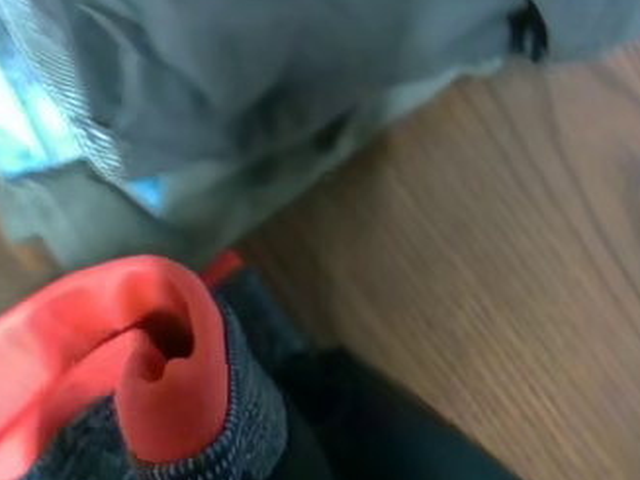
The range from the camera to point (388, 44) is 20.0 centimetres.
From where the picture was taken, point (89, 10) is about 16.9 centimetres away.
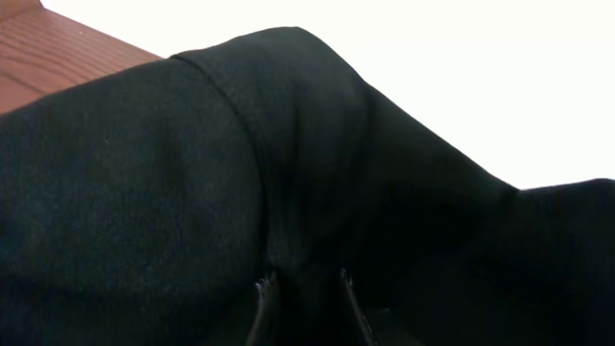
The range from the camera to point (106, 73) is 23.5 centimetres.
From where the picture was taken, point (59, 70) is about 23.4 centimetres away.
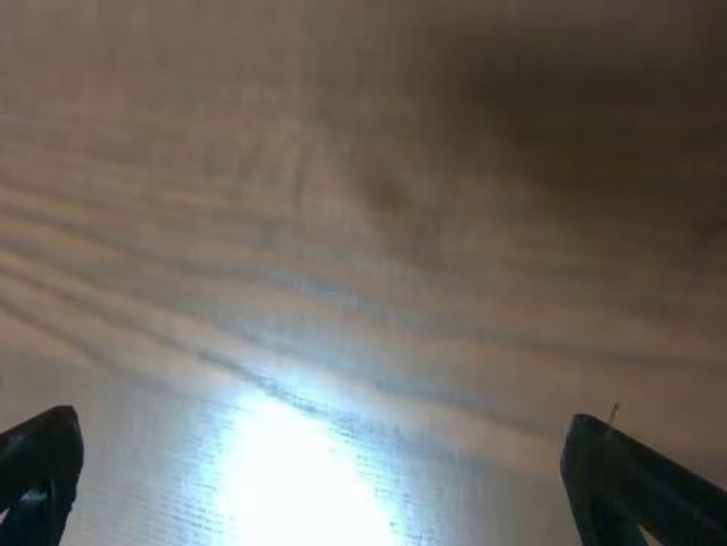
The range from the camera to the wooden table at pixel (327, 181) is 18.8 centimetres.
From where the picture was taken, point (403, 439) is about 18.9 centimetres away.
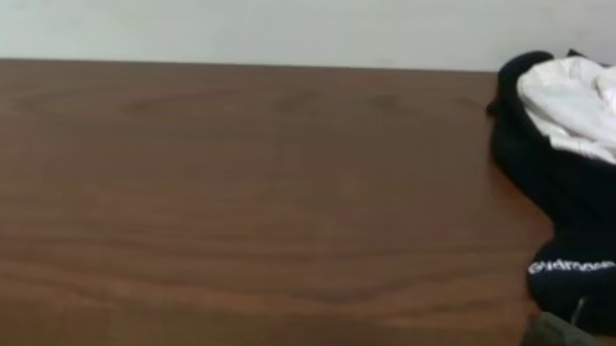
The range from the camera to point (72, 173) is 42.3 centimetres.
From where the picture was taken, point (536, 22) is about 59.6 centimetres away.
